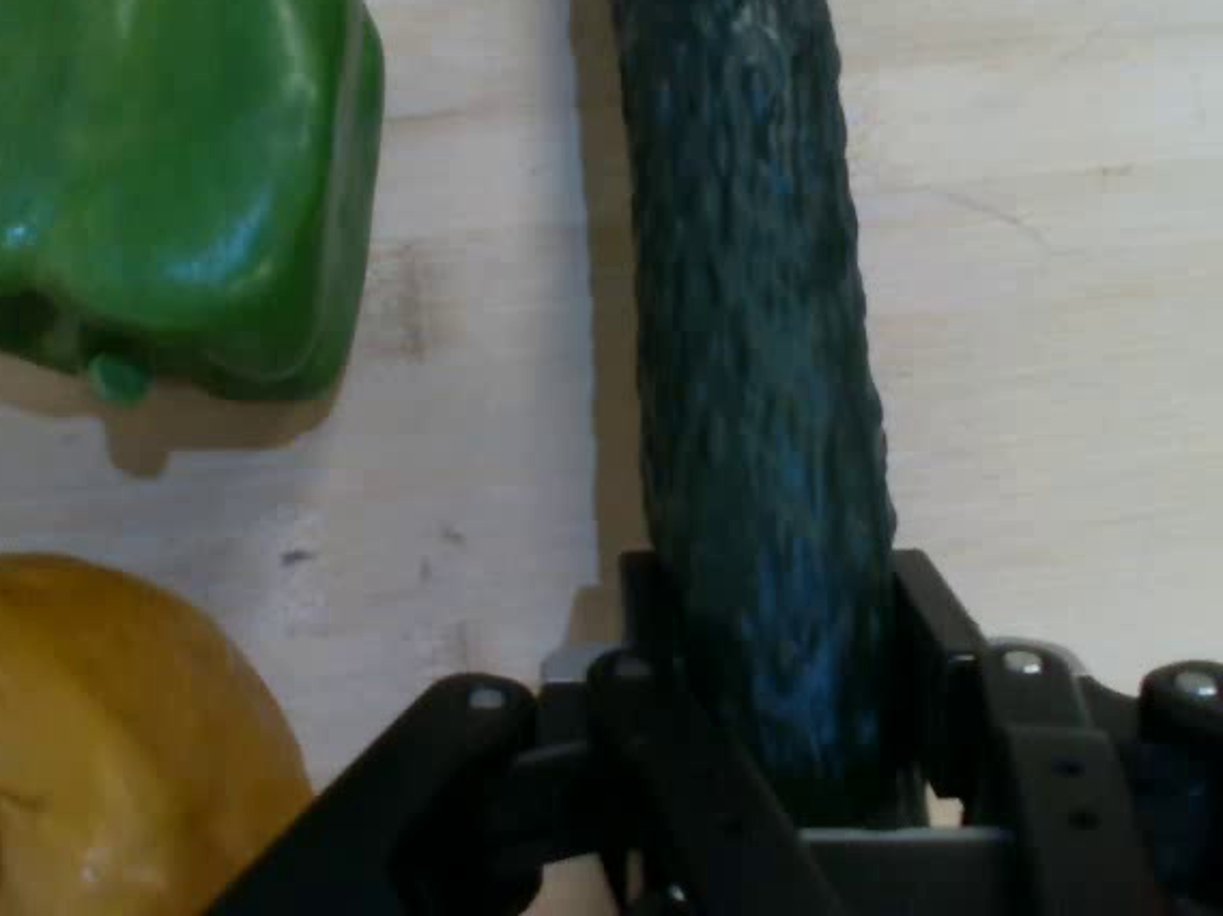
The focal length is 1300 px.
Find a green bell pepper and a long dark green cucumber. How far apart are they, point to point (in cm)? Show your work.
Green bell pepper: at (136, 194), depth ≈ 18.1 cm
Long dark green cucumber: at (761, 448), depth ≈ 15.8 cm
Offset in the image plane ≈ 9.0 cm
Depth offset = 18.1 - 15.8 = 2.3 cm
Straight-line distance = √(offset in the image plane² + depth offset²) = √(9.0² + 2.3²) = 9.3 cm
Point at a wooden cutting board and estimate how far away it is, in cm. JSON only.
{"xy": [409, 538], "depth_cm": 23.5}
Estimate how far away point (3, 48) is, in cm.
18.3
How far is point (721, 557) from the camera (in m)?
0.157
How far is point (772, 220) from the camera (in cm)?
16.6
